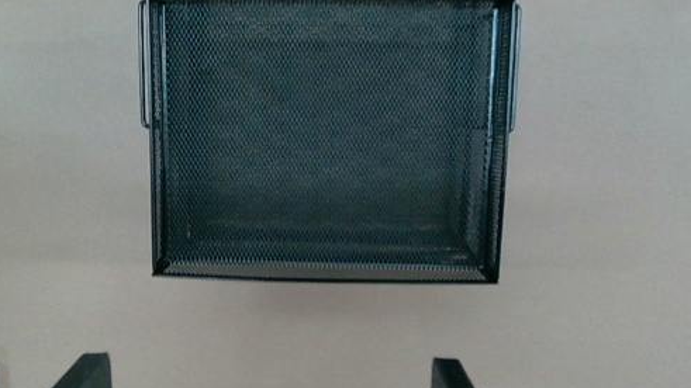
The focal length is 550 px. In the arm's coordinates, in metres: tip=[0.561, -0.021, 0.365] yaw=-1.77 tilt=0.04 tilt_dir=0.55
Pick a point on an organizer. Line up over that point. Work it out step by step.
Organizer: pixel (272, 144)
Spot straight below the gripper: (307, 199)
Gap right in the picture ≈ -0.032 m
Gap up in the picture ≈ 0.054 m
Picture right, in the arm's axes = (cos(yaw), sin(yaw)) = (cos(-1.77), sin(-1.77)) = (-0.198, -0.980)
Picture up, in the arm's axes = (-sin(yaw), cos(yaw)) = (0.980, -0.198)
Move = gap right · picture right + gap up · picture up = -0.032 · (-0.198, -0.980) + 0.054 · (0.980, -0.198) = (0.059, 0.021) m
Goal = tip + move = (0.561, -0.021) + (0.059, 0.021) = (0.620, 0.000) m
Distance to move = √(0.059² + 0.021²) = 0.063 m
Lined up already (within 0.02 m)? 0.063 ≥ 0.02, so no
